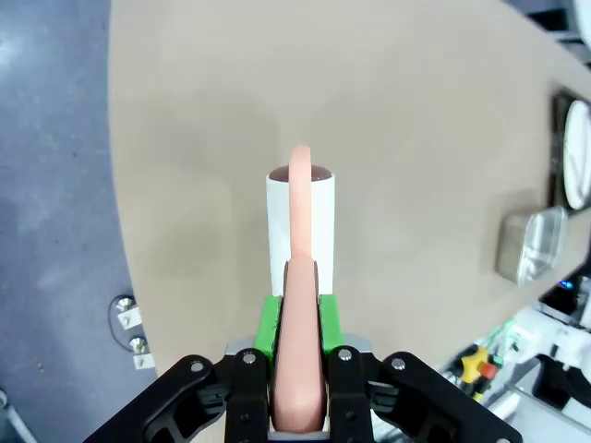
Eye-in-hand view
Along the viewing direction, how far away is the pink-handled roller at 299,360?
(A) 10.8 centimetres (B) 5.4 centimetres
A

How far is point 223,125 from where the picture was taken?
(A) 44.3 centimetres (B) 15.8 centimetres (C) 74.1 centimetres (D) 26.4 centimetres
D

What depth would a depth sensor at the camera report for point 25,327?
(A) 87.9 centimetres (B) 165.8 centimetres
A

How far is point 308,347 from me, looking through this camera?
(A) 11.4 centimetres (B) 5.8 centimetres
A

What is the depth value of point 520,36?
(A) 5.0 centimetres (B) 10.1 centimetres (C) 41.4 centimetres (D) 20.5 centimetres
C

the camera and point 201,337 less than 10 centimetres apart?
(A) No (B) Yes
A

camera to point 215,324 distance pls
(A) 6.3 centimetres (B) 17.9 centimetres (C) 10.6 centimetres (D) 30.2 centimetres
D

